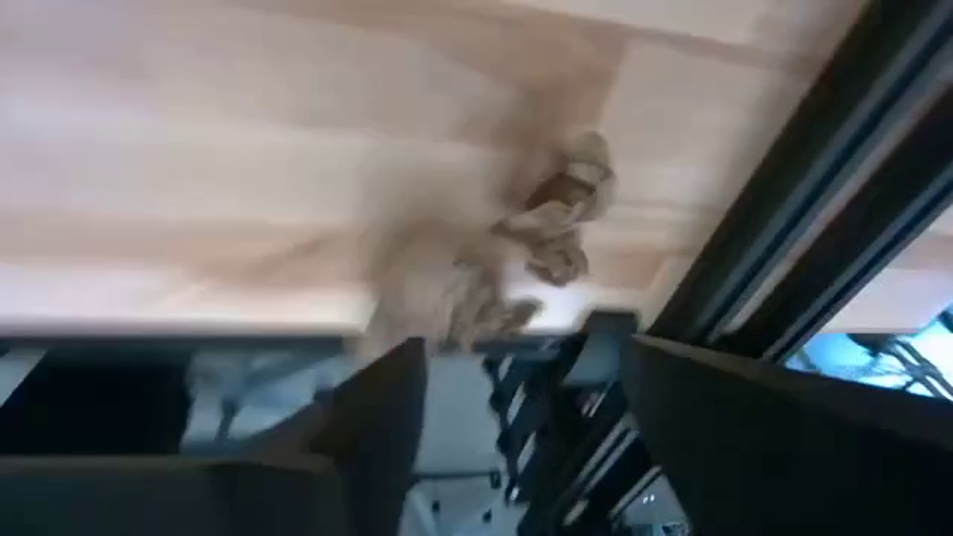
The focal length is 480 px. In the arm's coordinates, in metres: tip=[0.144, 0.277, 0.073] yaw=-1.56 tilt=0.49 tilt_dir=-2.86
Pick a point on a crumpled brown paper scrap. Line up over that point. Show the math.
Crumpled brown paper scrap: pixel (554, 224)
Where the gripper would land: (477, 158)
Gap right in the image ≈ 0.029 m
Gap up in the image ≈ -0.031 m
Image right, in the arm's axes = (cos(yaw), sin(yaw)) = (cos(-1.56), sin(-1.56)) = (0.011, -1.000)
Image up, in the arm's axes = (-sin(yaw), cos(yaw)) = (1.000, 0.011)
Move = gap right · image right + gap up · image up = 0.029 · (0.011, -1.000) + (-0.031) · (1.000, 0.011) = (-0.031, -0.029) m
Goal = tip + move = (0.144, 0.277) + (-0.031, -0.029) = (0.113, 0.248) m
Length of the move = √((-0.031)² + (-0.029)²) = 0.042 m
Lined up before the move (within 0.02 m)? 0.042 ≥ 0.02, so no
